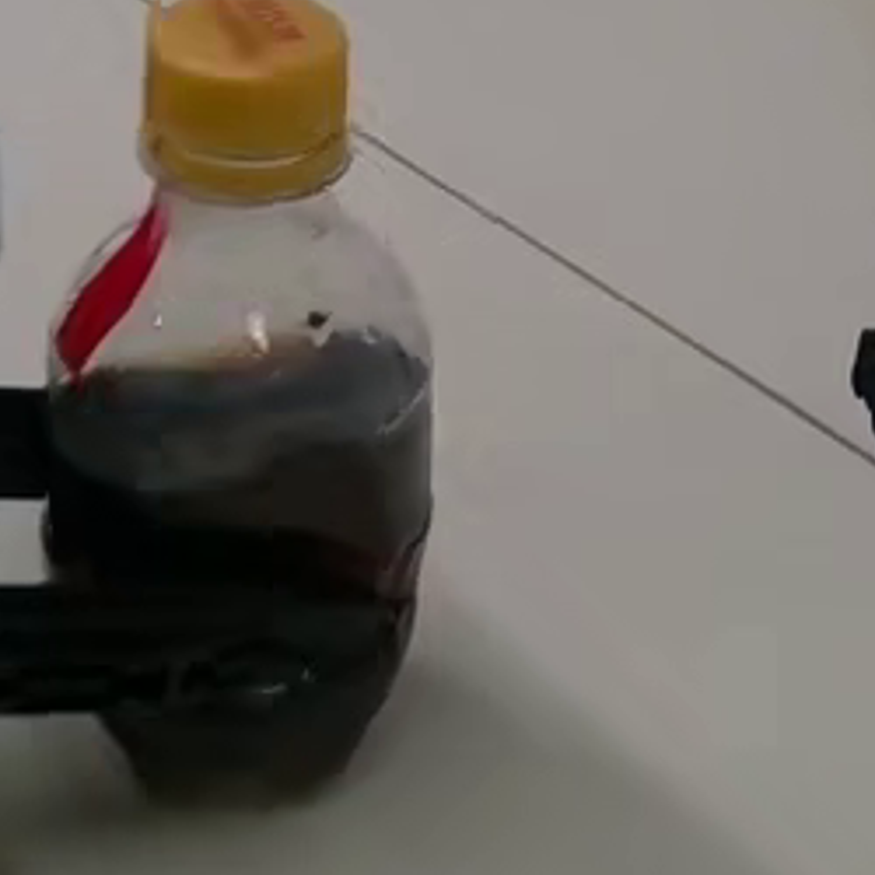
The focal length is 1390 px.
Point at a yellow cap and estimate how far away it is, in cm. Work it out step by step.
Location: (246, 113)
Endpoints: (145, 94), (344, 94)
Size in the image = 344 − 145 = 199 px
Real size ≈ 2.8 cm
Depth = focal length × real size ÷ size in the image = 1390 × 2.8 ÷ 199 = 19.6 cm
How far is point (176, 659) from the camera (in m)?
0.228
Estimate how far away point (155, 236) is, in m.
0.213
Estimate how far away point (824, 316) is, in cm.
38.4
